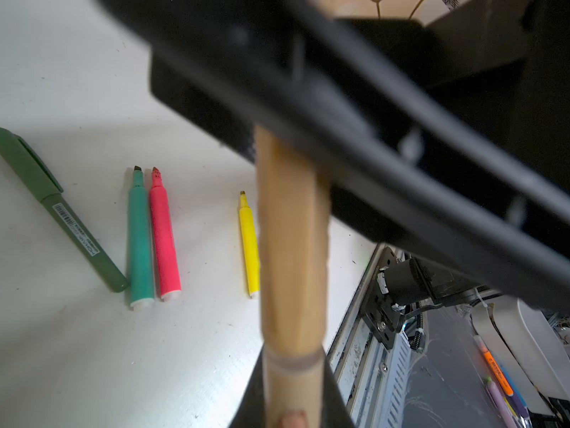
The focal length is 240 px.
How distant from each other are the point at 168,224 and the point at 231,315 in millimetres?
96

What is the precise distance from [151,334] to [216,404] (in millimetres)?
71

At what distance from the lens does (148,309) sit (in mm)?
187

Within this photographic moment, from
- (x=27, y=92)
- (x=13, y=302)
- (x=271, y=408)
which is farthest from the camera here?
(x=27, y=92)

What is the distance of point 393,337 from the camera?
0.355 m

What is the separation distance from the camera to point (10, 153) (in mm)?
172

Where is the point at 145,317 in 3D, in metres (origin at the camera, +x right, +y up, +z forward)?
(-0.105, -0.073, 0.184)

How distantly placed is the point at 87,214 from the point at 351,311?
1.034 ft

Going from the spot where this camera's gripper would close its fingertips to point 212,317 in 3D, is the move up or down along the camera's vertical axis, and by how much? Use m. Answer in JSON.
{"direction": "down", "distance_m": 0.036}

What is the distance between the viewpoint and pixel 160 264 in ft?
0.652

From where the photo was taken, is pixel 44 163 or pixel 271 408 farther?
pixel 44 163

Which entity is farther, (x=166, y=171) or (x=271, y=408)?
(x=166, y=171)

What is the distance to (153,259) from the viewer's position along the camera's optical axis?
8.01 inches

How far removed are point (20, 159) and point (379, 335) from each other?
41.3cm

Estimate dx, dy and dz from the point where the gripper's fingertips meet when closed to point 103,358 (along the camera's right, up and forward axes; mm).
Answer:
(-121, -38, 64)

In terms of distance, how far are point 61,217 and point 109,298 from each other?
0.063 m

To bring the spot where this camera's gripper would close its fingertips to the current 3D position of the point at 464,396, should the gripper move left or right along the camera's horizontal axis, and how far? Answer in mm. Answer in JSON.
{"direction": "right", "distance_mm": 323}

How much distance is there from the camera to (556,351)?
2.022ft

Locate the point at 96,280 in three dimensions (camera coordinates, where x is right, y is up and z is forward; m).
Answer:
(-0.135, -0.044, 0.176)

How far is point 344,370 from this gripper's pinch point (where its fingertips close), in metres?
0.230

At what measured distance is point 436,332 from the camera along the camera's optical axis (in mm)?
461

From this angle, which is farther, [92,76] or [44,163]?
[92,76]

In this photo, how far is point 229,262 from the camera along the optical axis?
249mm

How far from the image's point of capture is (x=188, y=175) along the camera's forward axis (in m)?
0.266

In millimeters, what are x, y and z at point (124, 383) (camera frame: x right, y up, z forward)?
(-105, -104, 160)

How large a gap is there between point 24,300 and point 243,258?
160 millimetres

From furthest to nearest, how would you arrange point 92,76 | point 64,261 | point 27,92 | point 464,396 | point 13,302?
point 464,396, point 92,76, point 27,92, point 64,261, point 13,302
